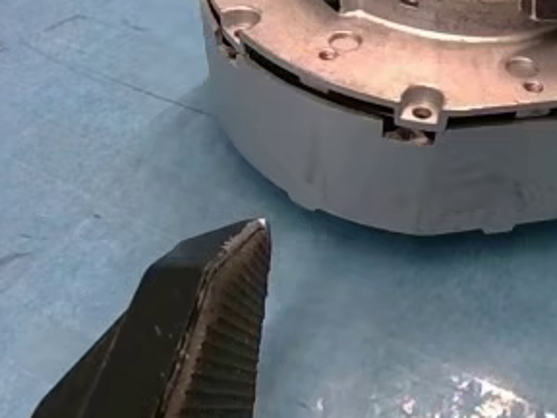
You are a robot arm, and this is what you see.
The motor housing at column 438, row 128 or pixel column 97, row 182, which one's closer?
motor housing at column 438, row 128
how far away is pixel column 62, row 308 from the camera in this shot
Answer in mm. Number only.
132
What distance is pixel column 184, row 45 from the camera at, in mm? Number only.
185
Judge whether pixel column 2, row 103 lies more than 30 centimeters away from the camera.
no
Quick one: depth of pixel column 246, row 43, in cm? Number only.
12.6
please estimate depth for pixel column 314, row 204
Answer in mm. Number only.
134
